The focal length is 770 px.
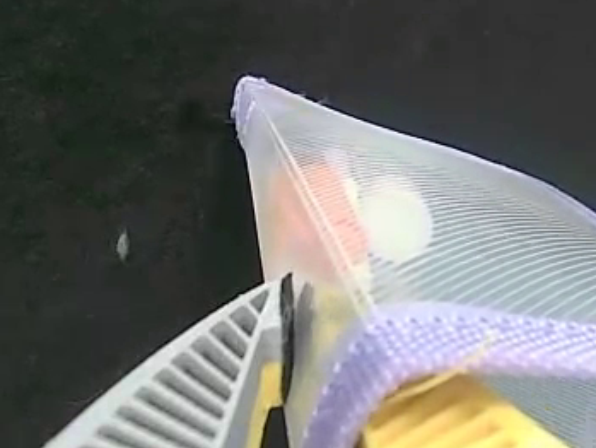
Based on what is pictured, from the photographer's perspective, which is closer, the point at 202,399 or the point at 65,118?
the point at 202,399

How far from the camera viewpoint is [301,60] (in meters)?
0.31

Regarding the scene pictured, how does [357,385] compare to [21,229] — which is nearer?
[357,385]

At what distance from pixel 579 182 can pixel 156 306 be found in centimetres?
20.1

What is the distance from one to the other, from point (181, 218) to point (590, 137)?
199mm

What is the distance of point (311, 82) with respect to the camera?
12.37 inches

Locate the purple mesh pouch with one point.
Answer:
(583, 264)

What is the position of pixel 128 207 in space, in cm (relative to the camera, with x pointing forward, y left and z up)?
(28.1, 5.9, 0.6)

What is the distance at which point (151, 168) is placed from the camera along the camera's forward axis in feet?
0.94

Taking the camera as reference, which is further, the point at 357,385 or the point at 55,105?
the point at 55,105

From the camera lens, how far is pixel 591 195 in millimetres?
353

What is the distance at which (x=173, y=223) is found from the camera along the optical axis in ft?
0.94

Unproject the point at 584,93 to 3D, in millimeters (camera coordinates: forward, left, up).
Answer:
(363, -139, 63)

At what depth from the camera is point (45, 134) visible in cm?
27.5

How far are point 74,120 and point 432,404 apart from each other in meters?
0.20

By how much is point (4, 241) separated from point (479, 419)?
201 millimetres

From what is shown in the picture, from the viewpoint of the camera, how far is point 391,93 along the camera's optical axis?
32.6 cm

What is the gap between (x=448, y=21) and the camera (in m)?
0.34
